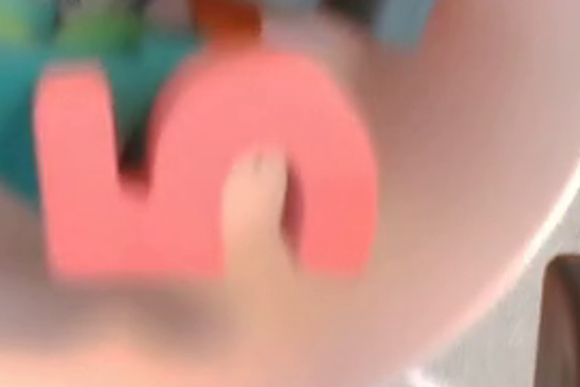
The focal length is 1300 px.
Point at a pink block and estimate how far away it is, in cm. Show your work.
Position in the image: (230, 104)
Opposite edges: (205, 53), (207, 274)
Size in pixels = √((207 − 205)² + (274 − 53)²) = 221 px
Actual size ≈ 2.5 cm
Distance = focal length × actual size / size in pixels = 1300 × 2.5 / 221 = 14.7 cm
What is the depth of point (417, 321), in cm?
17.2
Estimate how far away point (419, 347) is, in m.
0.169
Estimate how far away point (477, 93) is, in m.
0.181
